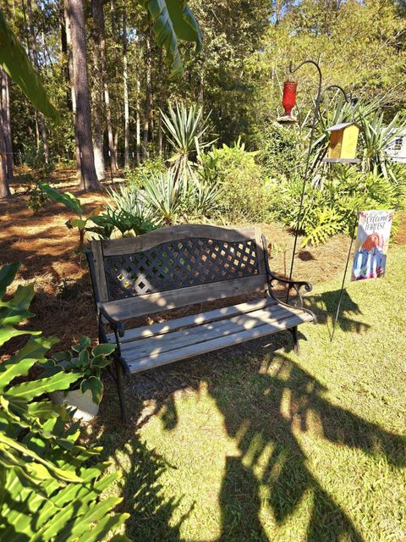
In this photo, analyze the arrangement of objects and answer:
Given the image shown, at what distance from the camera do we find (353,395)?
2836mm

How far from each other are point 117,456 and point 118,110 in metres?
25.9

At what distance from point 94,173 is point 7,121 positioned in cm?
479

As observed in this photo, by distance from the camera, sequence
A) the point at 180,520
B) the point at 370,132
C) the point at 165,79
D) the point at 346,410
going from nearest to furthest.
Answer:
the point at 180,520 → the point at 346,410 → the point at 370,132 → the point at 165,79

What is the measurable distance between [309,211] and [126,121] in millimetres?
15142

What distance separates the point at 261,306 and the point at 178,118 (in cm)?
533

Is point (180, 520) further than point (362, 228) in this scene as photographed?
No

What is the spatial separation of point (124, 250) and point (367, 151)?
7.79 m

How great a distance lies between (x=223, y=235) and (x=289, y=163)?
7.45 m

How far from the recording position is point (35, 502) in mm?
1245

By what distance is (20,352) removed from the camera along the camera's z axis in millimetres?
1431

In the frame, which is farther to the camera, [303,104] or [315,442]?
[303,104]

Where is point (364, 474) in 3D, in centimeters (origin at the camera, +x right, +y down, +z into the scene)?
(101, 128, 214)

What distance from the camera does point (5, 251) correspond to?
5.66 meters

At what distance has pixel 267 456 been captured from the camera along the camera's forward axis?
2.23 meters

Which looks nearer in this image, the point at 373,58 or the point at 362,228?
the point at 362,228

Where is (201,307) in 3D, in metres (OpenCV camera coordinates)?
(-0.02, 0.46, 4.30)

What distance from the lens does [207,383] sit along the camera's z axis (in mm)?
2926

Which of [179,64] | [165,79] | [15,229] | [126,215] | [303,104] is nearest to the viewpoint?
[179,64]

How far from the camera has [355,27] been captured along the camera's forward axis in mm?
14594

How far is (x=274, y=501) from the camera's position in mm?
1955

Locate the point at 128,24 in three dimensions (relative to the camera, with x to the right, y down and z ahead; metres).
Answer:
(-4.42, -14.71, 20.31)

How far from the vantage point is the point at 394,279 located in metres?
5.41
